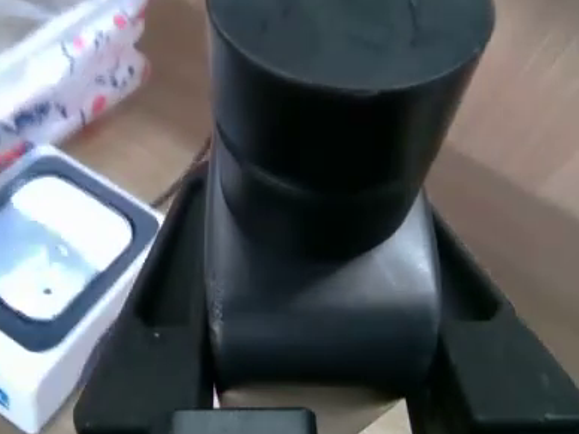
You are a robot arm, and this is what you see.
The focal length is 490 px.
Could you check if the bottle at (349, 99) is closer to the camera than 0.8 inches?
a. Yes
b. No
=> b
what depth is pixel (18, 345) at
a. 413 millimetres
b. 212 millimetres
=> b
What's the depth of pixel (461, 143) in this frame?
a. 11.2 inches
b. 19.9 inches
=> b
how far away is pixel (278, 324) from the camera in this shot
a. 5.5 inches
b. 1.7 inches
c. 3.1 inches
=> c
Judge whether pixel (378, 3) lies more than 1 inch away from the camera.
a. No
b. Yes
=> b
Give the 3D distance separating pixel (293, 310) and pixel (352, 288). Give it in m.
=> 0.010 metres.
